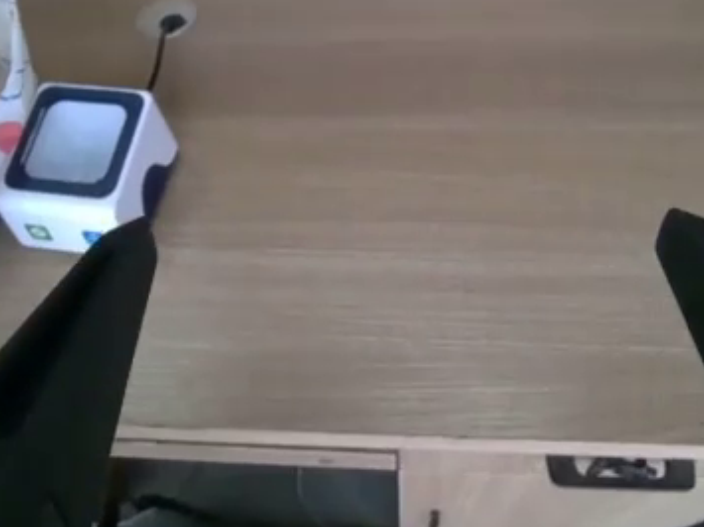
In camera coordinates, the spot at (437, 131) has a depth of 51.6 cm.
From the lens, the spot at (534, 250) is about 45.4 cm away.
In this photo, of the spot at (276, 353) and the spot at (193, 189), the more distant one is the spot at (193, 189).
